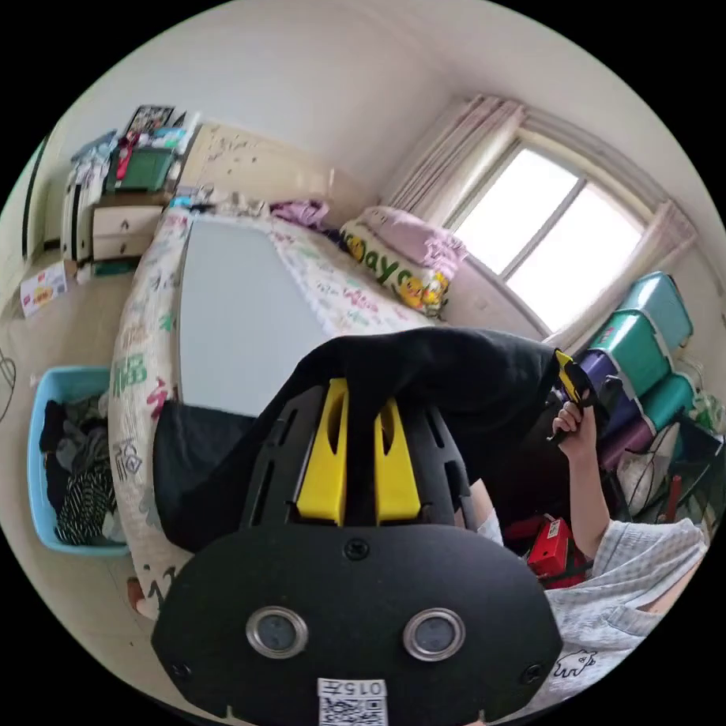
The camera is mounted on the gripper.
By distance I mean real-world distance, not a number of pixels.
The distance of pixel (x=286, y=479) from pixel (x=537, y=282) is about 7.4ft.
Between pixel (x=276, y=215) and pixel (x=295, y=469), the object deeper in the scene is pixel (x=276, y=215).
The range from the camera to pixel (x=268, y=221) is 4.6ft.
